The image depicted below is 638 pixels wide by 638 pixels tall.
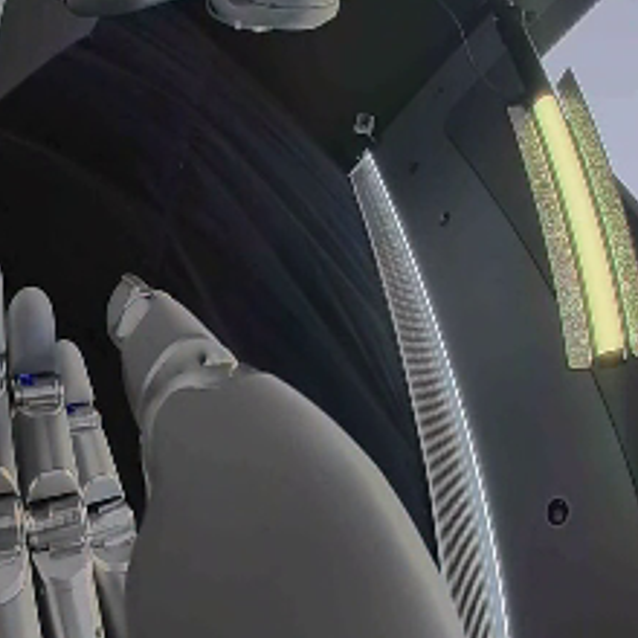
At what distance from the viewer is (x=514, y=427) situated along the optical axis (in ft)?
4.870

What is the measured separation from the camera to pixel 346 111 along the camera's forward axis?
2922 mm

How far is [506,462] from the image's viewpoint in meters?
1.443

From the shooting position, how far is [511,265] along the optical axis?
5.872 ft

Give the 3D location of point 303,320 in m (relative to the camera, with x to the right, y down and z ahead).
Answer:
(-0.050, 0.004, 1.252)

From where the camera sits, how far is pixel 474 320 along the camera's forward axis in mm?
1834

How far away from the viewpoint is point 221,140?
1.473 meters

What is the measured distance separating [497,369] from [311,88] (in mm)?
1979

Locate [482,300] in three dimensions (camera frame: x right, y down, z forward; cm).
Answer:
(76.8, -9.4, 184.5)

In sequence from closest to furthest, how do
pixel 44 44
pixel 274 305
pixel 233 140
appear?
pixel 44 44, pixel 274 305, pixel 233 140

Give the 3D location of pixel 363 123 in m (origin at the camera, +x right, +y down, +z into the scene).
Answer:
(0.392, -1.185, 3.000)

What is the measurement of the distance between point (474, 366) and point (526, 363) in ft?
0.788

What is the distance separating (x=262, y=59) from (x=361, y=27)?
68.3 centimetres

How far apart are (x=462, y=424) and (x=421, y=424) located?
177 mm

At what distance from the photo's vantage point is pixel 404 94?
9.486ft

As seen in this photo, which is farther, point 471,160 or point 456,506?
point 471,160

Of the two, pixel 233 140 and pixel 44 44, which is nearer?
pixel 44 44

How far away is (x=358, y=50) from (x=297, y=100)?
20.27 inches

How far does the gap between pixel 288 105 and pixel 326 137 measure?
365 millimetres

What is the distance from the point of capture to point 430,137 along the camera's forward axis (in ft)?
8.511

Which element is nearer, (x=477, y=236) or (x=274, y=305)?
(x=274, y=305)

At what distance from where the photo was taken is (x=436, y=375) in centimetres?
181.0

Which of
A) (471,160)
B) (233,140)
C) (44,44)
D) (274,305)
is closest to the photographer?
(44,44)
